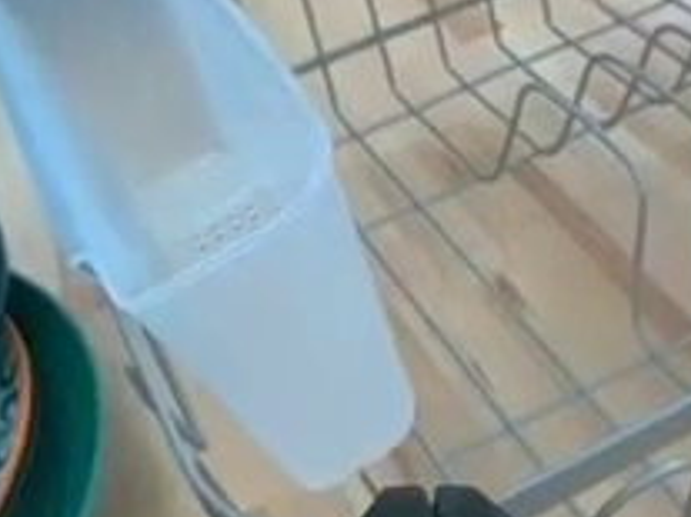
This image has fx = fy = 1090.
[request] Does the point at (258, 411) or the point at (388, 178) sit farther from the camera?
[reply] It would be the point at (388, 178).
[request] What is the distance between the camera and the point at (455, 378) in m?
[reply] The camera is 0.385 meters from the point at (455, 378).
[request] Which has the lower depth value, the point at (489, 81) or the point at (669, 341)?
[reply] It looks like the point at (669, 341) is nearer.
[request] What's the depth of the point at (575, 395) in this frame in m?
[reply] Maybe 0.369 meters.
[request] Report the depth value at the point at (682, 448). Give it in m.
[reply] 0.343 meters.
